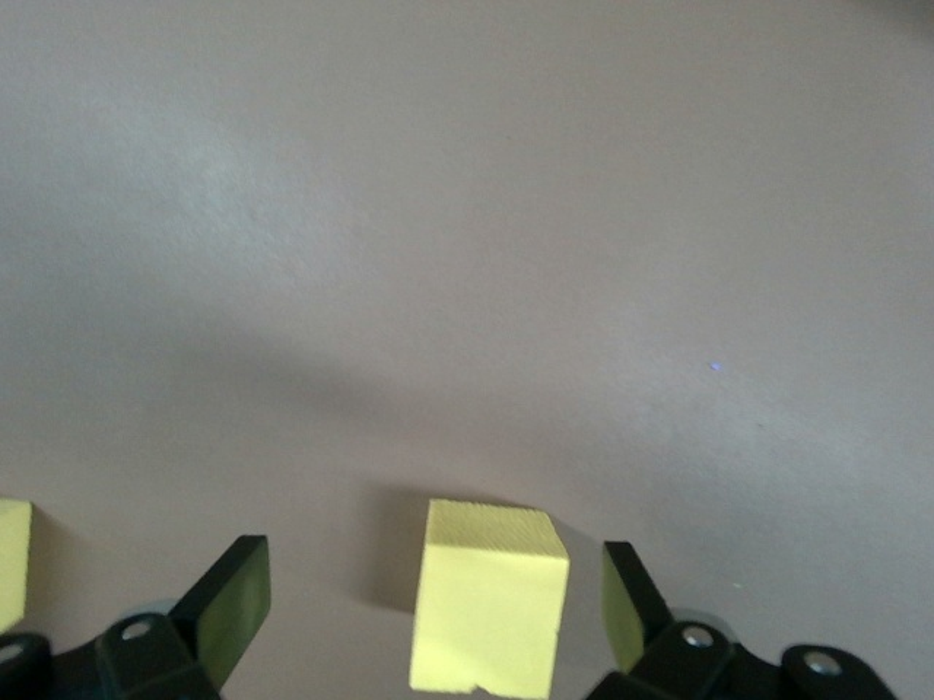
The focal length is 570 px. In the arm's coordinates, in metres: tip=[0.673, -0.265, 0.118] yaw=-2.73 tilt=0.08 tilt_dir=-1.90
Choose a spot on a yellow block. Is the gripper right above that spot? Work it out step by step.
Yellow block: pixel (15, 511)
Spot straight below the gripper: (439, 471)
Offset right in the picture ≈ -0.205 m
Offset up in the picture ≈ -0.012 m
Picture right, in the arm's axes = (cos(yaw), sin(yaw)) = (cos(-2.73), sin(-2.73)) = (-0.916, -0.400)
Picture up, in the arm's axes = (-sin(yaw), cos(yaw)) = (0.400, -0.916)
Move = offset right × picture right + offset up × picture up = -0.205 × (-0.916, -0.400) + (-0.012) × (0.400, -0.916) = (0.183, 0.093) m
New position = tip + move = (0.673, -0.265) + (0.183, 0.093) = (0.856, -0.172) m
Distance to move = √(0.183² + 0.093²) = 0.205 m
Lined up (within 0.02 m)? 0.205 ≥ 0.02, so no
